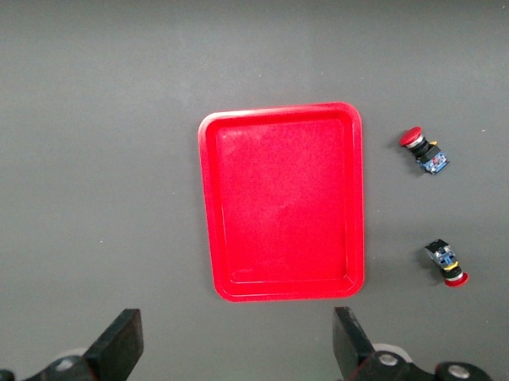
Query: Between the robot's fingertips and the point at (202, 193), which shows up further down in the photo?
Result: the robot's fingertips
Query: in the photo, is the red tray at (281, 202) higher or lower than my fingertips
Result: higher
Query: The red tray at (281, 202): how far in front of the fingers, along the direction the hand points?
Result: roughly 41.9 centimeters
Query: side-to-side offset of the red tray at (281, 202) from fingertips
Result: right: 4.9 centimeters
